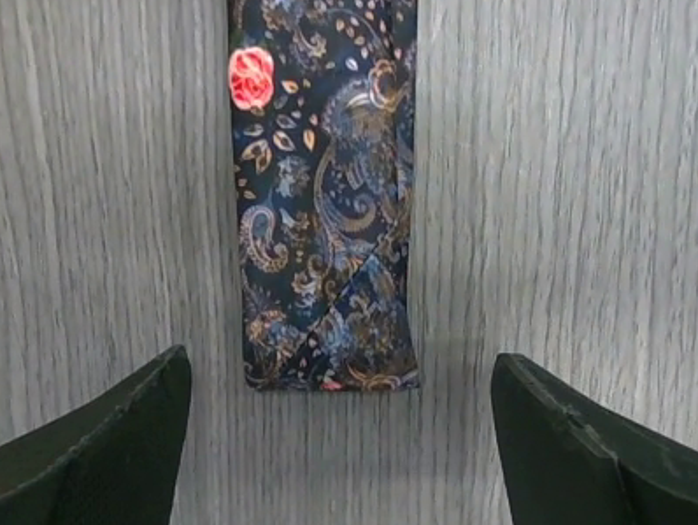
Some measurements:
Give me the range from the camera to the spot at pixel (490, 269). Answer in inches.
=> 6.2 inches
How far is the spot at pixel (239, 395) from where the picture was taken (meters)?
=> 0.165 meters
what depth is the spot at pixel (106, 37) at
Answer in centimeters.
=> 15.2 centimeters
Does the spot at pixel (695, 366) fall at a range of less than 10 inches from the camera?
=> Yes
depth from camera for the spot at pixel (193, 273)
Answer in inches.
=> 6.3 inches
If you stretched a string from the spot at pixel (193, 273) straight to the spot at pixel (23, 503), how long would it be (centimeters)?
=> 9.1 centimeters
